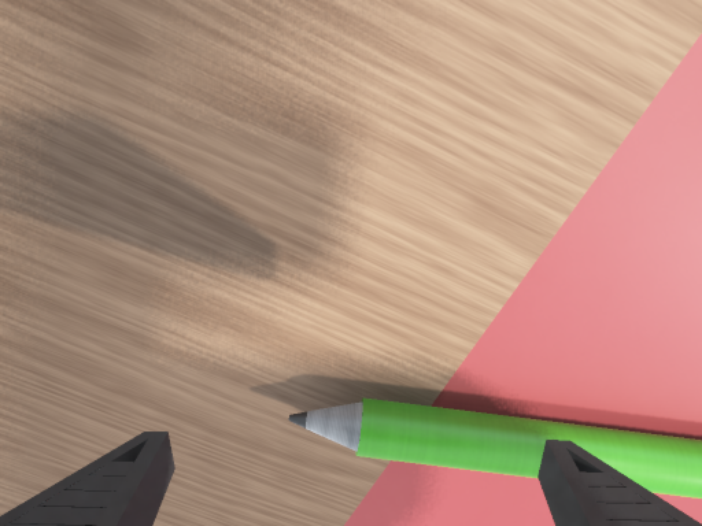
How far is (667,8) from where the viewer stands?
9.7 centimetres

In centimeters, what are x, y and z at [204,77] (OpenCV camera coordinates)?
(-3.2, -4.1, 10.7)

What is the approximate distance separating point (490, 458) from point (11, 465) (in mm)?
153

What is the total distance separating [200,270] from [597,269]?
101mm

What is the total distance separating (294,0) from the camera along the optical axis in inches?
3.93

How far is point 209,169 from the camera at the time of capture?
116 millimetres

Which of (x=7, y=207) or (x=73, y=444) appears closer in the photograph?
(x=7, y=207)

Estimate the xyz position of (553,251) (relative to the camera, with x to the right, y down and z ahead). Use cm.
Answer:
(5.0, -0.3, 12.1)

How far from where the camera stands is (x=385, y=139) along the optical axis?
111 mm

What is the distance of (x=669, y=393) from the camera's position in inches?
5.42

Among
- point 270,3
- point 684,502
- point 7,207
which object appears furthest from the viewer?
point 684,502

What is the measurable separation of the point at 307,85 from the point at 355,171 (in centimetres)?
2.2

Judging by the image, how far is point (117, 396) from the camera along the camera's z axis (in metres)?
0.147

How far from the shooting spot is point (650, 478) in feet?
0.429

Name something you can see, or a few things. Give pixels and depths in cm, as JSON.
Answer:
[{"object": "marker", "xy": [502, 443], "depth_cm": 13.1}]

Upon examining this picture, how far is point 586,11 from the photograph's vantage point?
0.098m

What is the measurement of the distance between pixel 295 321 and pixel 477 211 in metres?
0.056

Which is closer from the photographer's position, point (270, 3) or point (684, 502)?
point (270, 3)
